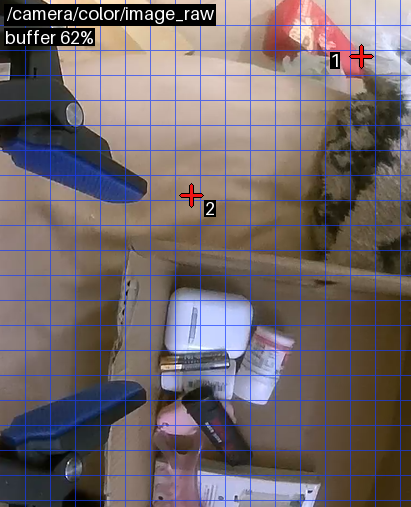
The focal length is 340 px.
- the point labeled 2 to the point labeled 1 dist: 194 mm
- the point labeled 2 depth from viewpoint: 224 mm
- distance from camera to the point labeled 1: 233 mm
